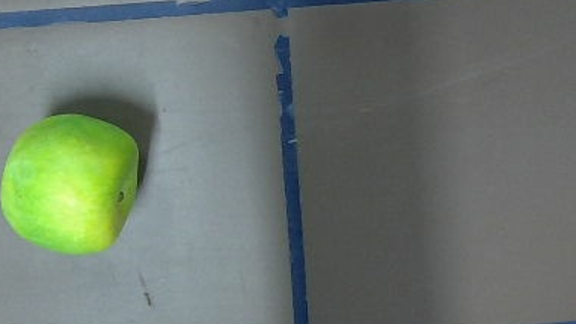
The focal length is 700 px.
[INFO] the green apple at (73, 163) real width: 78mm
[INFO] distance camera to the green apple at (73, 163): 385mm
